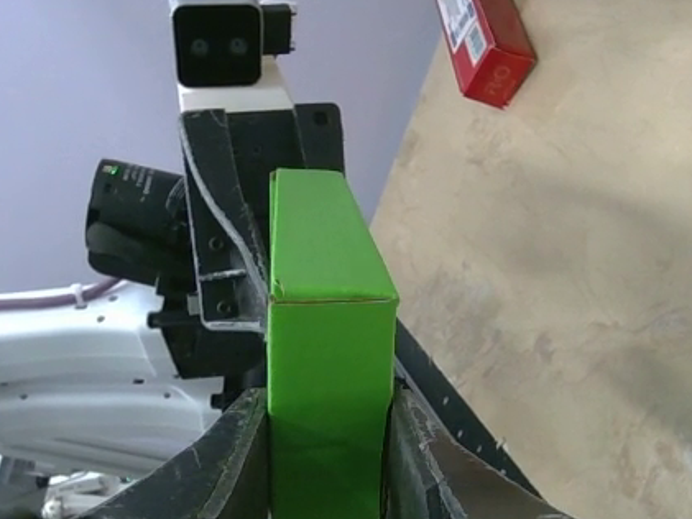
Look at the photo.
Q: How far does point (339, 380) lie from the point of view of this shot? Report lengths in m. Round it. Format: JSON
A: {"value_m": 0.12}
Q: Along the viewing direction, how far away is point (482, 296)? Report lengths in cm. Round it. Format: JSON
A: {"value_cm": 49}
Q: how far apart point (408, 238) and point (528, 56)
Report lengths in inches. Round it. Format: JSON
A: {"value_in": 8}
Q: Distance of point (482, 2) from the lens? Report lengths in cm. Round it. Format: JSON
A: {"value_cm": 55}
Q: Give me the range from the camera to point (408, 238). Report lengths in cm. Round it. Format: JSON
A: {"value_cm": 65}
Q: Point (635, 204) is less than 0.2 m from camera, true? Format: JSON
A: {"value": false}
